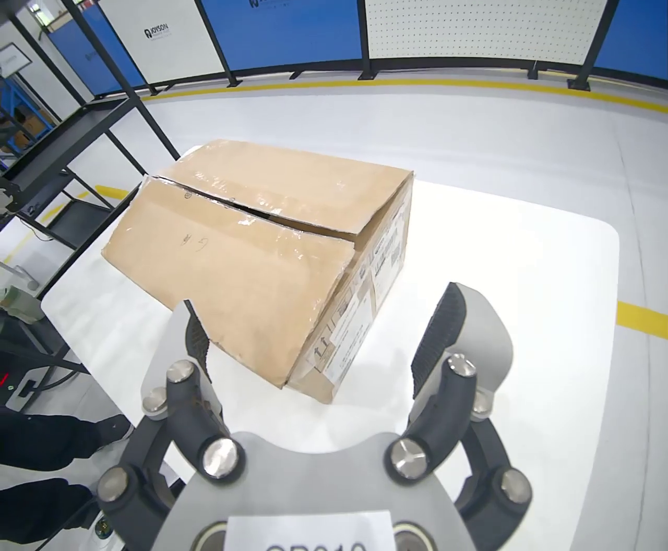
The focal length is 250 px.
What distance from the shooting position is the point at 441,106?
66.85 inches

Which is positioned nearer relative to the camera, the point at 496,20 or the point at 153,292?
the point at 153,292

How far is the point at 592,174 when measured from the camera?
3.751ft

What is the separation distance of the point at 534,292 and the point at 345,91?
92.50 inches

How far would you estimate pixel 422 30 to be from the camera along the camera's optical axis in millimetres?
1676

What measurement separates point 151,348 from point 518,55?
99.95 inches

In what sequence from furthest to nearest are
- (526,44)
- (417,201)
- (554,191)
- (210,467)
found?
(526,44)
(554,191)
(417,201)
(210,467)

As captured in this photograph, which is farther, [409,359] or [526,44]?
[526,44]

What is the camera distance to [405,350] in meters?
0.324

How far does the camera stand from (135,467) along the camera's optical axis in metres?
0.068

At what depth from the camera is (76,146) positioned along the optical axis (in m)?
0.642

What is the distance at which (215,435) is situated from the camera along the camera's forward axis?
6.5 centimetres

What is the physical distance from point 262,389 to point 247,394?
22 millimetres

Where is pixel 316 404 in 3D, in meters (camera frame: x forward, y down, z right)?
(0.314, 0.165, -0.014)

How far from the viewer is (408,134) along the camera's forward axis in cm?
161.1

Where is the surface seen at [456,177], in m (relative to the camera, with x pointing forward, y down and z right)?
(1.320, -0.505, 0.688)

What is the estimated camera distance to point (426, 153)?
148.2 cm

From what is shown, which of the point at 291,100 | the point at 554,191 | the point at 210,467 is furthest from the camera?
the point at 291,100

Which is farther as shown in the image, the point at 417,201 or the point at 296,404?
the point at 417,201

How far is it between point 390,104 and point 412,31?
0.531 m

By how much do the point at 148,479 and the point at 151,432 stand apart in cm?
1.3

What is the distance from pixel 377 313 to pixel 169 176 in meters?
0.333

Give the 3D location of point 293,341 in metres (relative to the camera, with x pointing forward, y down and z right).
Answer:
(0.187, 0.051, -0.026)
